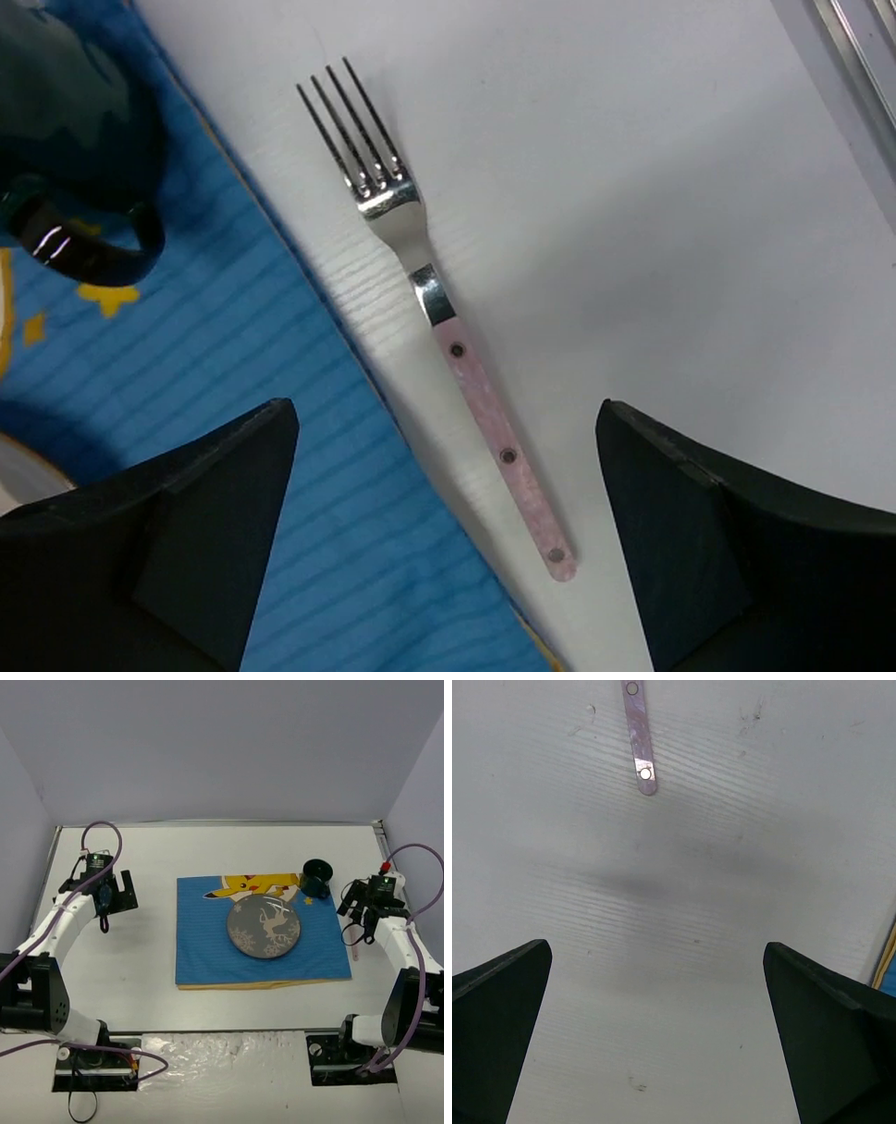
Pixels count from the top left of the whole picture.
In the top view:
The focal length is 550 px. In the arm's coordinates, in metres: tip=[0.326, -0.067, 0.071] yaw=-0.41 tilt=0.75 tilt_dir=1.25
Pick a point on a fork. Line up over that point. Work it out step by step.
Fork: at (418, 280)
Where the gripper would land: (460, 369)
Offset right in the image ≈ -0.016 m
Offset up in the image ≈ 0.034 m
Image right, in the arm's axes = (cos(yaw), sin(yaw)) = (cos(-0.41), sin(-0.41)) = (0.917, -0.399)
Image up, in the arm's axes = (-sin(yaw), cos(yaw)) = (0.399, 0.917)
Move = offset right · image right + offset up · image up = -0.016 · (0.917, -0.399) + 0.034 · (0.399, 0.917) = (-0.001, 0.038) m
Goal = tip + move = (0.326, -0.067) + (-0.001, 0.038) = (0.325, -0.029) m
Length of the move = √((-0.001)² + 0.038²) = 0.038 m
Already lined up (within 0.02 m)? 0.038 ≥ 0.02, so no
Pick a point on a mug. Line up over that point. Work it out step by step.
Mug: at (72, 125)
Where the gripper would land: (460, 369)
Offset right in the image ≈ -0.115 m
Offset up in the image ≈ 0.083 m
Image right, in the arm's axes = (cos(yaw), sin(yaw)) = (cos(-0.41), sin(-0.41)) = (0.917, -0.399)
Image up, in the arm's axes = (-sin(yaw), cos(yaw)) = (0.399, 0.917)
Move = offset right · image right + offset up · image up = -0.115 · (0.917, -0.399) + 0.083 · (0.399, 0.917) = (-0.072, 0.122) m
Goal = tip + move = (0.326, -0.067) + (-0.072, 0.122) = (0.254, 0.055) m
Length of the move = √((-0.072)² + 0.122²) = 0.142 m
Already lined up (within 0.02 m)? 0.142 ≥ 0.02, so no
